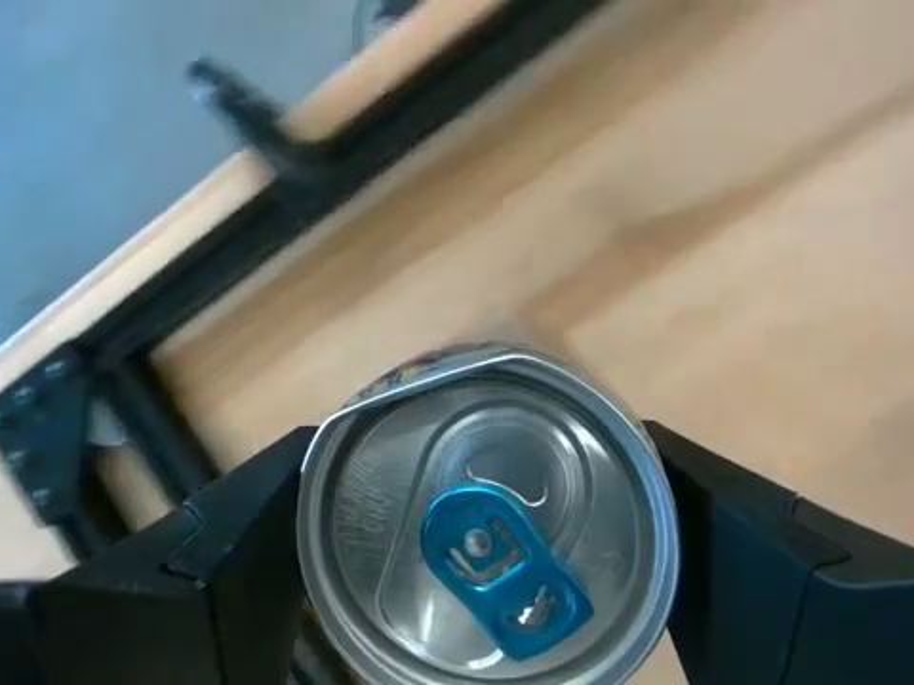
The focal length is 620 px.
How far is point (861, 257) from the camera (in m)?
0.219
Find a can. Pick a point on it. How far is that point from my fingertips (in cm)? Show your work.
Where the fingertips would meet: at (472, 456), depth: about 11.0 cm
Can: at (490, 516), depth: about 8.0 cm
Forward = object depth - fingertip depth = 8.0 - 11.0 = -3.0 cm
Right of the fingertips: about 0.0 cm
Down from the fingertips: about 0.3 cm
Distance = sqrt(forward^2 + right^2 + down^2) = sqrt((-3.0)^2 + 0.0^2 + 0.3^2) = 3.0 cm
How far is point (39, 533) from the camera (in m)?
0.279
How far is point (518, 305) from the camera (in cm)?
24.3
